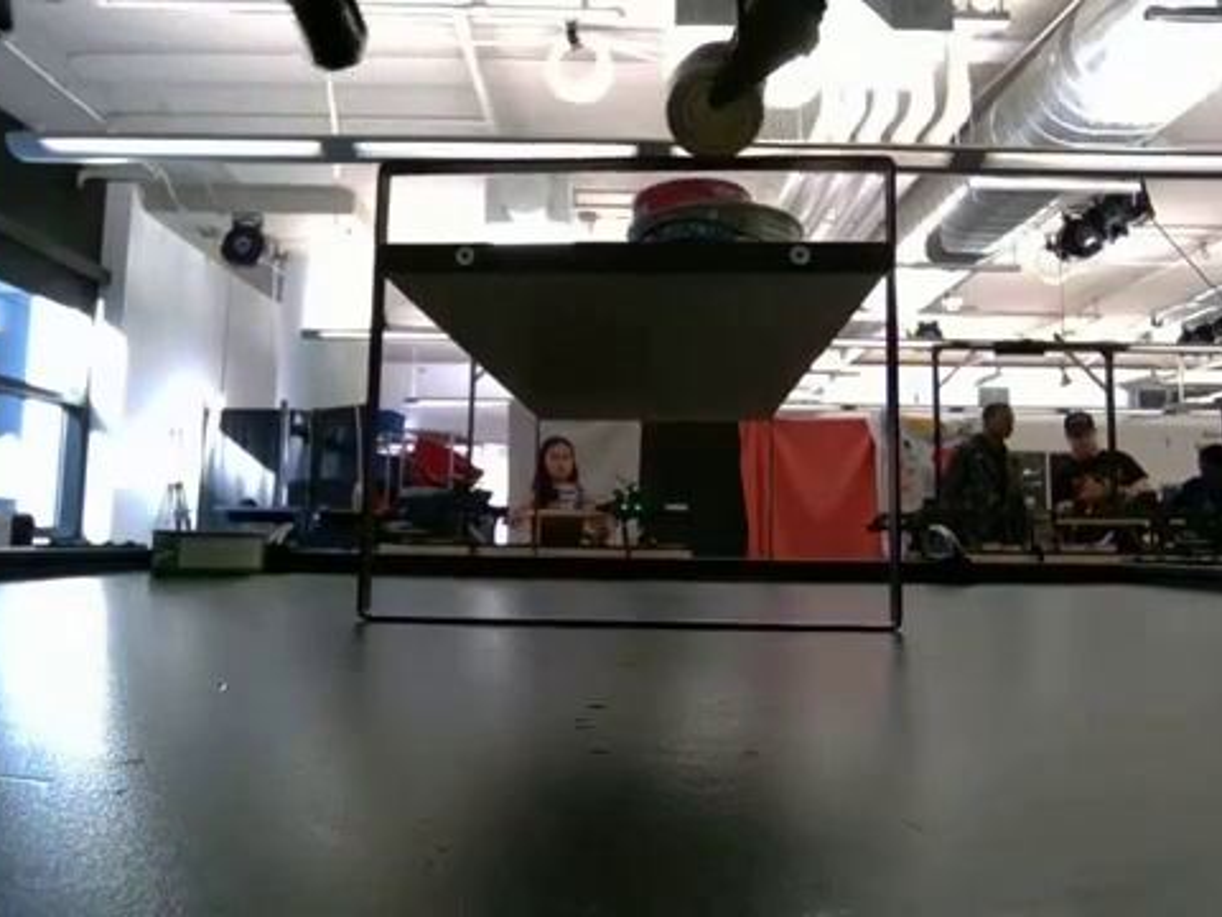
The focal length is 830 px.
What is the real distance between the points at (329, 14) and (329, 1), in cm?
0.5
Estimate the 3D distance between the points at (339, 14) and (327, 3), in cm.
0.6
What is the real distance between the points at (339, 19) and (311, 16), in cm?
1.1
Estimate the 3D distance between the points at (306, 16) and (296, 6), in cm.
0.6
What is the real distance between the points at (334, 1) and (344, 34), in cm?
1.3
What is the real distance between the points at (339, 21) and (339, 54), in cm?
1.3
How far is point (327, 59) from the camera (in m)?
0.36
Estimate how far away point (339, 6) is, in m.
0.35
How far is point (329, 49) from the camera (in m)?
0.36
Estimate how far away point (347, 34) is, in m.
0.35
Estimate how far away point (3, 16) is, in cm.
33.2
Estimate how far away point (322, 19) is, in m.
0.35
